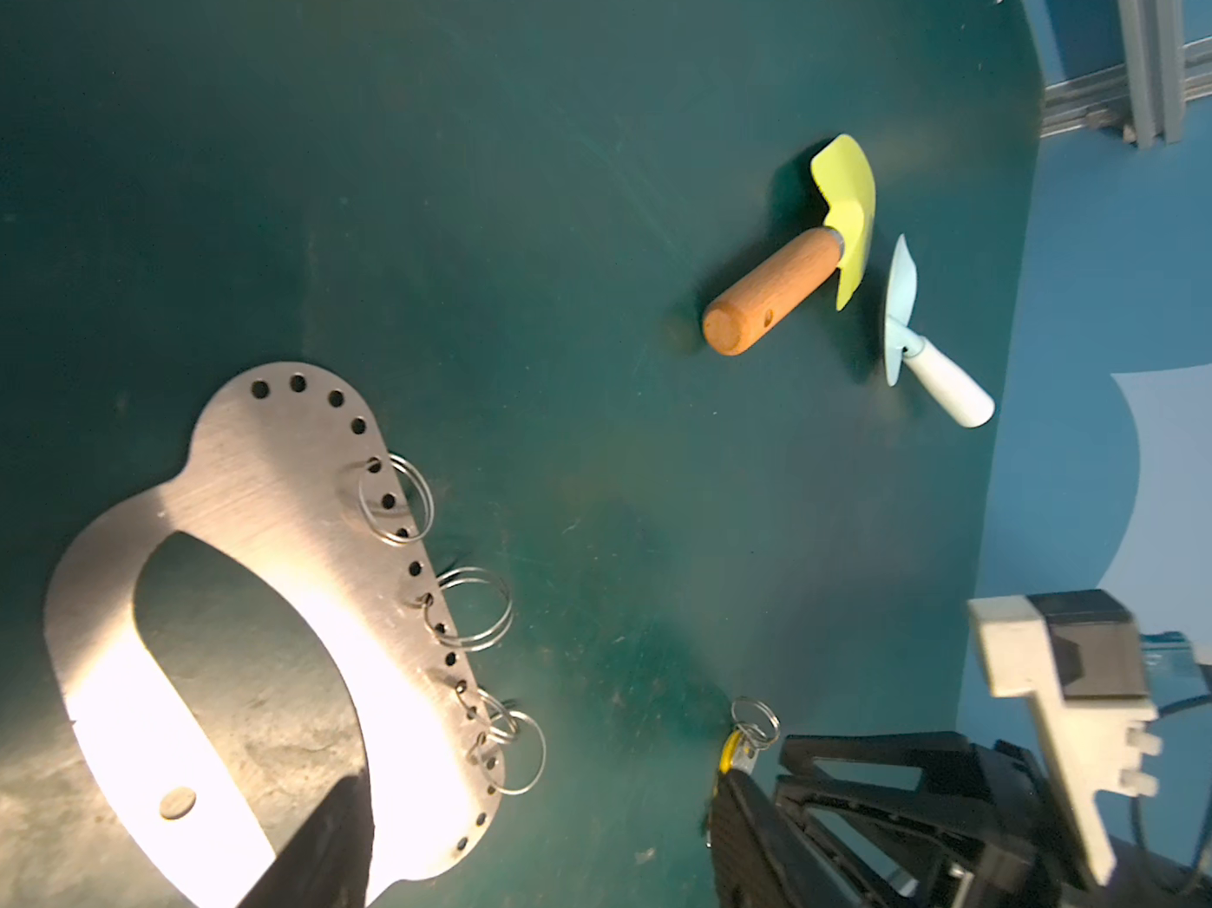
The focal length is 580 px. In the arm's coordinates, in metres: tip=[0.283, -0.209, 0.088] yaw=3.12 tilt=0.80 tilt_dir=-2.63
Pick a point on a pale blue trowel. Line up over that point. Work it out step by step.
Pale blue trowel: at (948, 383)
Spot straight below the gripper: (340, 659)
Error right in the image: about 0.404 m
Error up in the image: about 0.074 m
Image right, in the arm's axes = (cos(yaw), sin(yaw)) = (cos(3.12), sin(3.12)) = (-1.000, 0.022)
Image up, in the arm's axes = (-sin(yaw), cos(yaw)) = (-0.022, -1.000)
Move = error right * image right + error up * image up = 0.404 * (-1.000, 0.022) + 0.074 * (-0.022, -1.000) = (-0.406, -0.065) m
Goal = tip + move = (0.283, -0.209) + (-0.406, -0.065) = (-0.123, -0.274) m
Distance to move = sqrt((-0.406)^2 + (-0.065)^2) = 0.411 m
Lined up before moving (within 0.02 m)? 0.411 >= 0.02, so no
